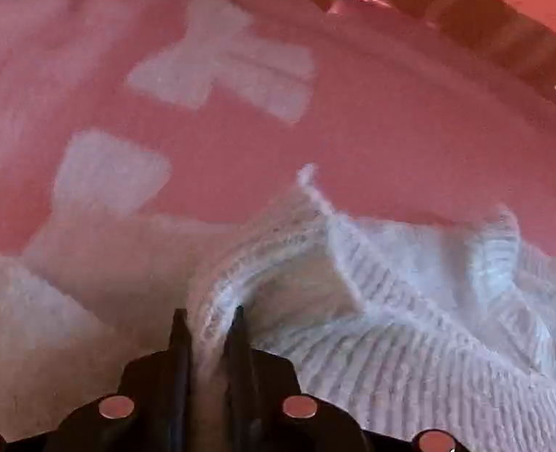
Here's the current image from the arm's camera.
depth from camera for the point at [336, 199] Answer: 0.212 m
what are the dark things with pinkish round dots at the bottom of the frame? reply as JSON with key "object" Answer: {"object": "gripper fingers"}
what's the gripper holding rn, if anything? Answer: a fold of whitish ribbed knit fabric
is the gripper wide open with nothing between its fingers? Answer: No, fabric is between them
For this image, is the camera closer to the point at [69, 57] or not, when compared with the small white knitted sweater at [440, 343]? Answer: No
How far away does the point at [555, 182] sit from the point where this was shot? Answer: 0.312 m
